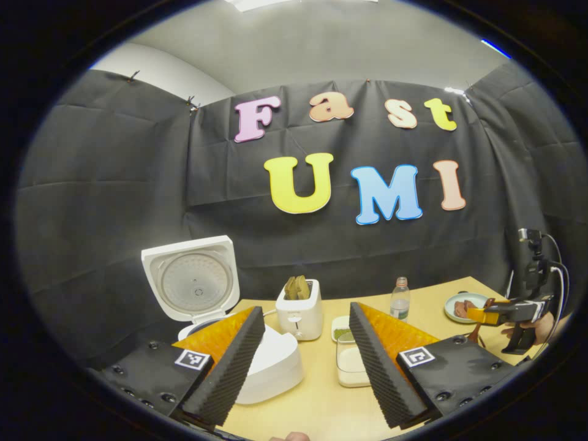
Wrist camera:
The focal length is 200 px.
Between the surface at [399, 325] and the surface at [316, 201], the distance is 890 mm.
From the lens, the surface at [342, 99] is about 900 mm away.
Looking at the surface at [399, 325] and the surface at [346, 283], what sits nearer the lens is the surface at [399, 325].
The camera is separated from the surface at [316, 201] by 963 mm.
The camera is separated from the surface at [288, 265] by 1003 mm.
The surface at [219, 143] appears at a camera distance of 1016 mm.
